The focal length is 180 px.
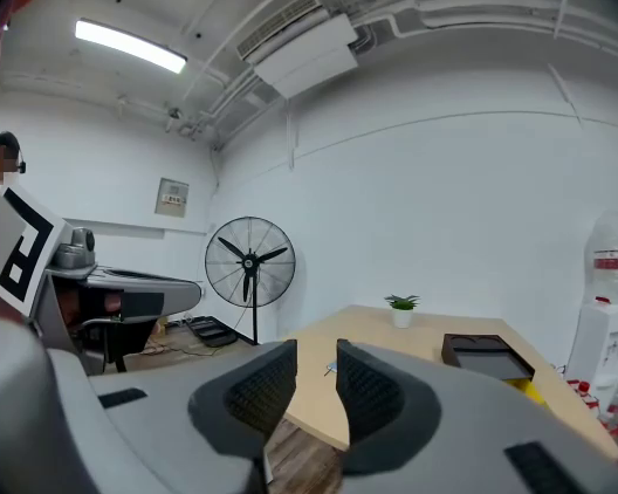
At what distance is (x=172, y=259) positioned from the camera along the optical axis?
7.376 feet

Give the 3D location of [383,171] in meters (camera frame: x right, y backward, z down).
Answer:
(0.525, -1.154, -0.545)

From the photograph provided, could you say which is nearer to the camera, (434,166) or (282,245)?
(434,166)

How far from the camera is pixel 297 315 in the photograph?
4.968ft

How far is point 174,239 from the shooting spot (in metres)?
2.279

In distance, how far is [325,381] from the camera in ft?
1.289

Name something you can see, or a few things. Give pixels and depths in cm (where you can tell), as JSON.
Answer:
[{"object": "box", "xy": [486, 358]}, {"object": "plant", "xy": [402, 304], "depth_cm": 74.4}]

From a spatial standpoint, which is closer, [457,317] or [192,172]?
[457,317]

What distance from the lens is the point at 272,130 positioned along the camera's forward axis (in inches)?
78.74

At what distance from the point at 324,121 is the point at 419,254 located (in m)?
1.486

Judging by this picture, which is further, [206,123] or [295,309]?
[206,123]

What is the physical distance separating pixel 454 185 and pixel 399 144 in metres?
0.488

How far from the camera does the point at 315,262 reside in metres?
1.442

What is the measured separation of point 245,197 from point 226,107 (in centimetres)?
123.6

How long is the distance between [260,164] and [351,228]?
1.478 metres

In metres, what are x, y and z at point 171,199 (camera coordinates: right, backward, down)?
(-1.984, -2.188, -0.694)

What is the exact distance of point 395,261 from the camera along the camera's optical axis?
106.4cm

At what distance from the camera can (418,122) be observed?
3.293 ft
